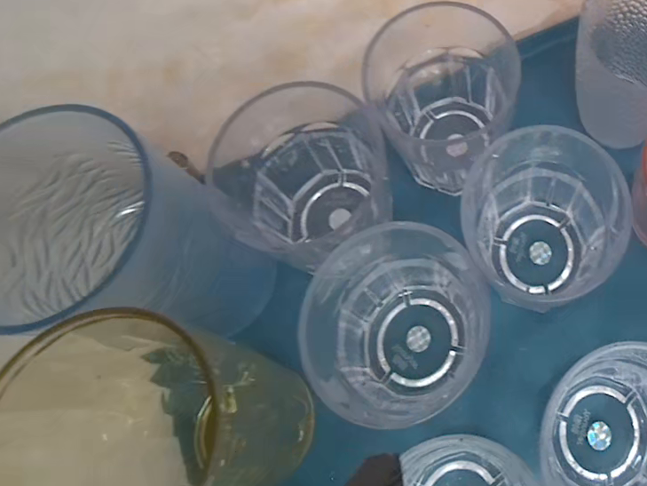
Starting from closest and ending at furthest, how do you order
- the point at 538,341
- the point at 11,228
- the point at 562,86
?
1. the point at 11,228
2. the point at 538,341
3. the point at 562,86

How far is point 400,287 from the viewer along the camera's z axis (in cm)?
35.9

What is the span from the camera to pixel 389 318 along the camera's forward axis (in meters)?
0.36

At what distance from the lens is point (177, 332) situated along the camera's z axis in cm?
24.5

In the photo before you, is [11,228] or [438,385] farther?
[438,385]

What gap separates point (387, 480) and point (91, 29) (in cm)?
44.0

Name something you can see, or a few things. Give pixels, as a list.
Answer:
- amber glass [88,452]
- blue-grey glass [37,213]

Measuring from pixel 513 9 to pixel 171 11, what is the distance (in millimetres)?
239

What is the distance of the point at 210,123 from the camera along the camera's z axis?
433 mm

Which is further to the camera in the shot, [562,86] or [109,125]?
[562,86]

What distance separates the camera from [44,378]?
0.26 meters

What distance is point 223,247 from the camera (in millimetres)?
320

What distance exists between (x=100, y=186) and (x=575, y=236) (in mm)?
249

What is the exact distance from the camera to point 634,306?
33.2cm

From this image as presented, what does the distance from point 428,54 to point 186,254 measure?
15.4 centimetres

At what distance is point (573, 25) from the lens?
385mm

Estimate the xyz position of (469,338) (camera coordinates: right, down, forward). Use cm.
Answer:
(8.2, 5.2, 34.1)

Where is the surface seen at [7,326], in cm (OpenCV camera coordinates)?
(-10.1, 2.4, 26.5)
